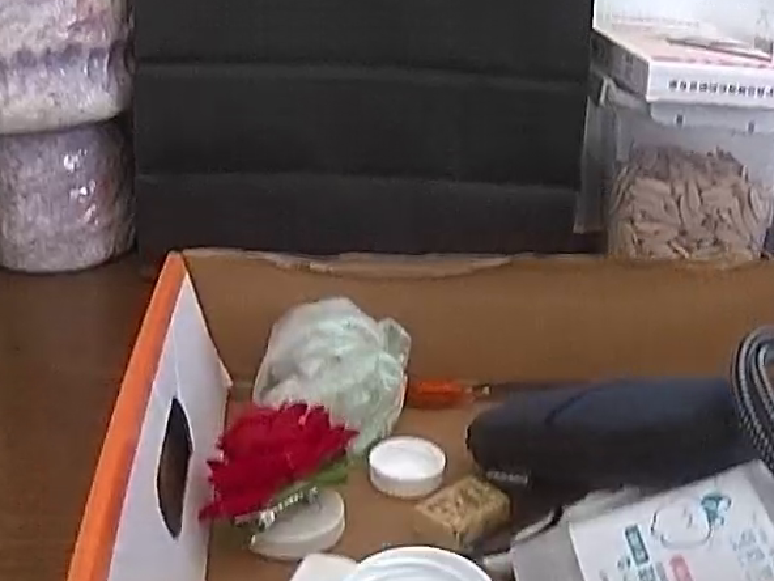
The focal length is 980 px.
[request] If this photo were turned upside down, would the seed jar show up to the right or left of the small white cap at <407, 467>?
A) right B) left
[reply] B)
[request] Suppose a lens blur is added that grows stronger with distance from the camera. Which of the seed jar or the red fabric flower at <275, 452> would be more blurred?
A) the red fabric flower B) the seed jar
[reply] B)
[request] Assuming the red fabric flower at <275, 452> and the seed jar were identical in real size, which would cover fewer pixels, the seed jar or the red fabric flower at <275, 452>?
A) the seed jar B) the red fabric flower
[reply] A)
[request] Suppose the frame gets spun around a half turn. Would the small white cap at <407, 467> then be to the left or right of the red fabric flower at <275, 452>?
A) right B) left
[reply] B)
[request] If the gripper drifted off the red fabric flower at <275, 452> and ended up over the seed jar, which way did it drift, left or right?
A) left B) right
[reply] B)
